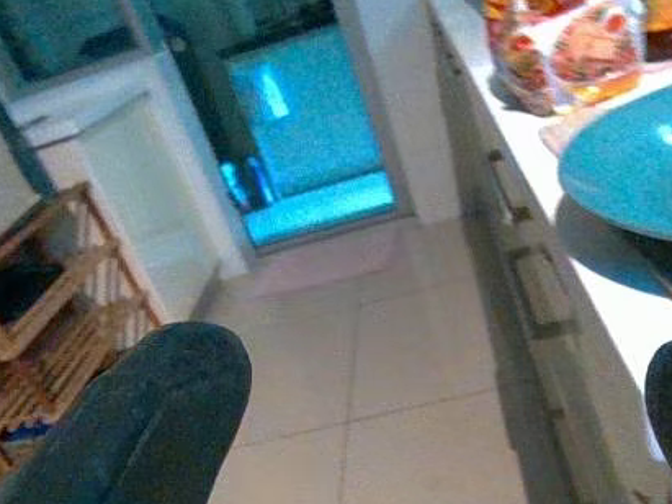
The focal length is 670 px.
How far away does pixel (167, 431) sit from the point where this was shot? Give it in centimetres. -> 7 centimetres
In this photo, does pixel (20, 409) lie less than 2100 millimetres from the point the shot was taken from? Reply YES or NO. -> YES
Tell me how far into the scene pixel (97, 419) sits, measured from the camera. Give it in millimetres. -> 71 millimetres
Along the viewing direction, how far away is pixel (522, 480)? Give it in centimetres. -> 106 centimetres
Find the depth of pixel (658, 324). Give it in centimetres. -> 24 centimetres
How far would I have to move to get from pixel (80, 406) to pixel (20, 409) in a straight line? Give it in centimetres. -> 146 centimetres
